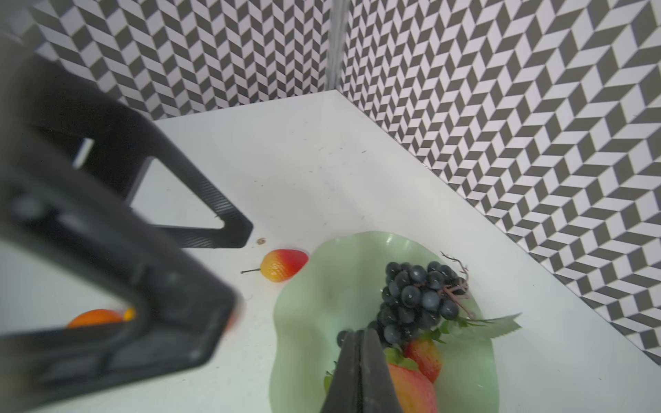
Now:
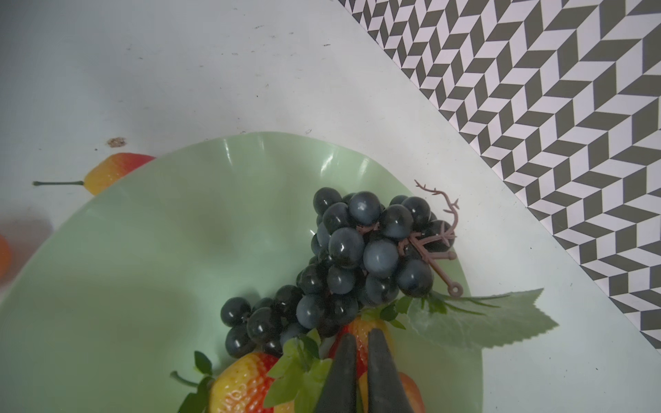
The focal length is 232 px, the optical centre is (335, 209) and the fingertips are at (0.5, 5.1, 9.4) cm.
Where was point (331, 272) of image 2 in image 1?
[399, 310]
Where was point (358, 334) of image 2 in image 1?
[418, 348]
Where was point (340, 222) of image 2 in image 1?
[405, 282]
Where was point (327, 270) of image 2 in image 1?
[397, 309]
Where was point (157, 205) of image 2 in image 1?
[303, 280]
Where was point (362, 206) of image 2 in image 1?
[416, 273]
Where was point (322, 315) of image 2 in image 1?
[399, 334]
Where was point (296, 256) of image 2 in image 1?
[373, 302]
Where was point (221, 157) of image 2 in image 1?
[334, 249]
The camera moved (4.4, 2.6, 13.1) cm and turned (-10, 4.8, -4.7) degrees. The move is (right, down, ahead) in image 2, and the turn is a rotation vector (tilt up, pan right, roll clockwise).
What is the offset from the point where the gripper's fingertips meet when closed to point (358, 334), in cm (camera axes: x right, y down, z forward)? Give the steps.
In image 1: (418, 348)
Lens distortion: small, but non-square pixels can throw off triangulation
Depth by eye ≈ 13.6 cm
Right of the camera ≈ 1.4 cm
Down from the camera ≈ 6.9 cm
From the fingertips = (right, down, depth) - fingertips = (1.4, 6.9, 13.6) - (0.5, 5.1, 9.4) = (0.9, 1.8, 4.2) cm
Between the fingers? no
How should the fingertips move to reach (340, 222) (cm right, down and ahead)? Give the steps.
In image 1: (405, 282)
Lens distortion: small
Corrected for the turn = (405, 282) rotated by (10, -4.8, 4.7) degrees = (378, 243)
Shift in x = 378 - 340 = 38 px
Pixels from centre = 378 - 335 = 43 px
Depth = (focal length · move right - pixels from centre · move ahead) / shift = (232 · 4.4 - 43 · 13.1) / 38 = (1020.8 - 563.3) / 38 = 457.5 / 38 = 12.0 cm
Right of the camera = (x - centre x) · depth / focal length = (340 - 335) · 12.0 / 232 = 0.3 cm
Down from the camera = (y - centre y) · depth / focal length = (222 - 209) · 12.0 / 232 = 0.7 cm
From the fingertips = (right, down, depth) - fingertips = (0.3, 0.7, 12.0) - (0.5, 5.1, 9.4) = (-0.2, -4.4, 2.6) cm
Between the fingers? no
